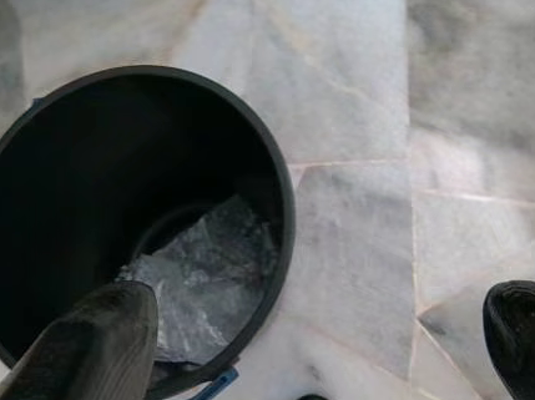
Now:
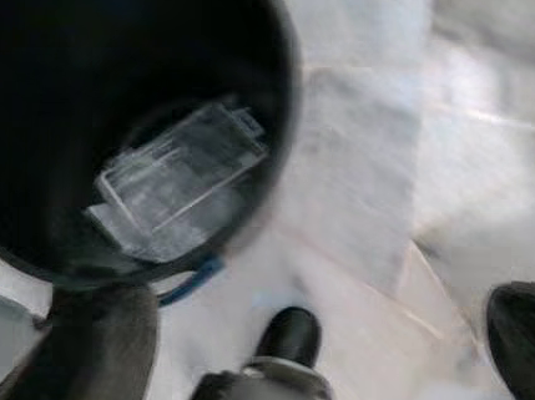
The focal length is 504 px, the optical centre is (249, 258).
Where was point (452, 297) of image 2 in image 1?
[464, 372]
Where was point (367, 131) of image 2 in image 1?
[362, 219]
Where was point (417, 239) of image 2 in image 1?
[422, 318]
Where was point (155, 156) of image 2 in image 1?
[169, 259]
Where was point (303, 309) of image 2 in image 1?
[320, 396]
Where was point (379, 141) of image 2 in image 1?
[375, 228]
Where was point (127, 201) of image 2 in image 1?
hidden
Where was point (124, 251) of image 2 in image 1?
hidden
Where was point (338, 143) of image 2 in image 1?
[337, 233]
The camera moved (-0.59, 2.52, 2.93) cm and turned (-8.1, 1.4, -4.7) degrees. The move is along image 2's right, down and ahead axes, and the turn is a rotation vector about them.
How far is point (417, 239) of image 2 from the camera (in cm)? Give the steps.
In image 1: (422, 318)
Lens distortion: small
With the camera's turn undone = (422, 318) rotated by (8.1, -1.4, 4.7) degrees = (404, 260)
Shift in y = 260 - 239 = 21 px
Pixels from centre = 260 - 258 = 2 px
Depth = (focal length × move down - pixels from centre × move ahead) / shift = (504 × 2.52 - 2 × 2.93) / 21 = (1270.08 - 5.86) / 21 = 1264.22 / 21 = 60.2 cm
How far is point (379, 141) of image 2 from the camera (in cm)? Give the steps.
In image 1: (375, 228)
Lens distortion: small
With the camera's turn undone = (375, 228) rotated by (8.1, -1.4, 4.7) degrees = (369, 166)
Shift in y = 166 - 141 = 25 px
Pixels from centre = 166 - 258 = -92 px
Depth = (focal length × move down - pixels from centre × move ahead) / shift = (504 × 2.52 - (-92) × 2.93) / 25 = (1270.08 - (-269.56)) / 25 = 1539.64 / 25 = 61.6 cm
